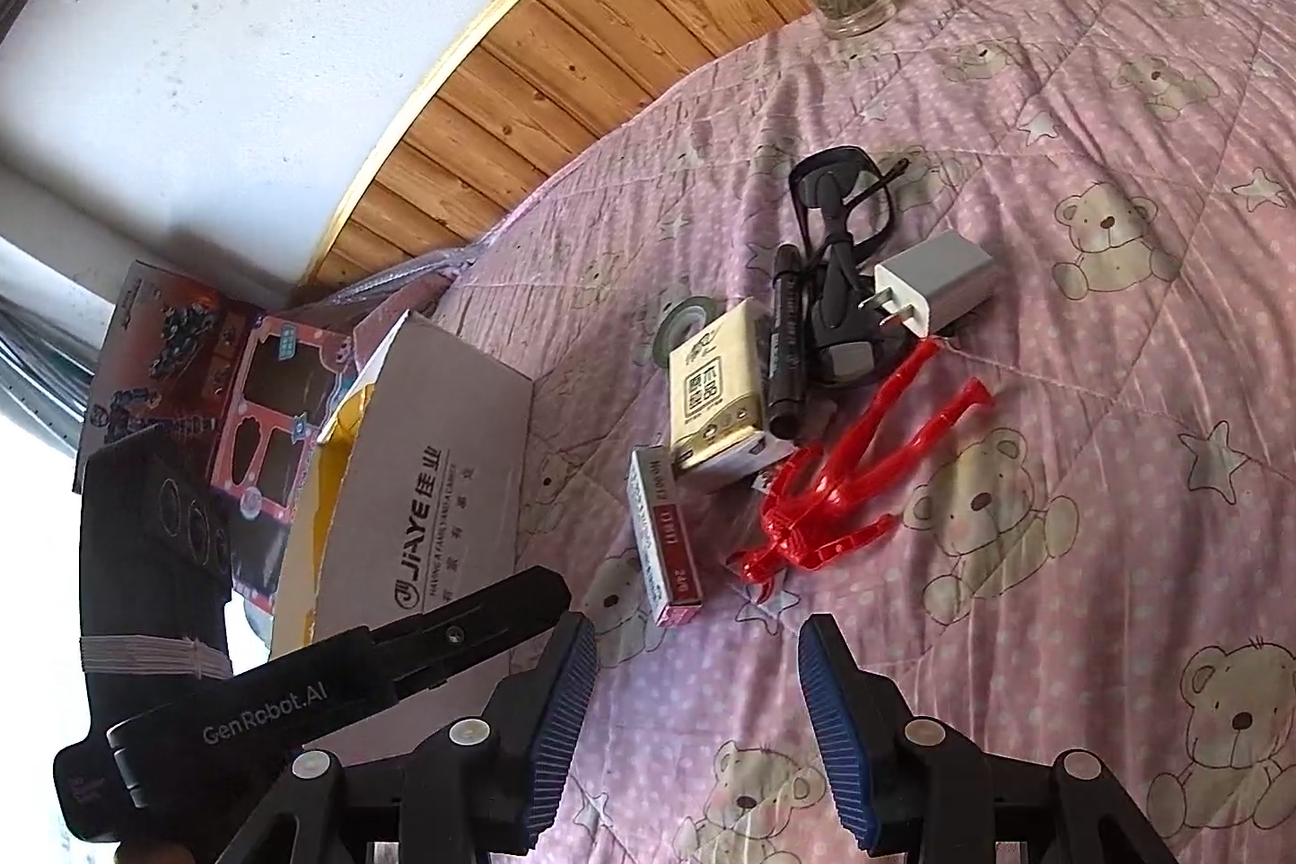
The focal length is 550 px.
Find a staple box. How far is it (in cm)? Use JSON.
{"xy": [665, 540], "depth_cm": 21.8}
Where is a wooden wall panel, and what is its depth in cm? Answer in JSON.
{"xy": [607, 47], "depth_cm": 47.3}
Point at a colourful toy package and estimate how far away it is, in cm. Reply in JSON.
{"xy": [239, 388], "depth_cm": 72.2}
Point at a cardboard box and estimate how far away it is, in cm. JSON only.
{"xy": [427, 486], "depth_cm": 31.3}
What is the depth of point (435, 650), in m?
0.126
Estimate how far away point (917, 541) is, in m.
0.182
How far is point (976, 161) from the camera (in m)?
0.218
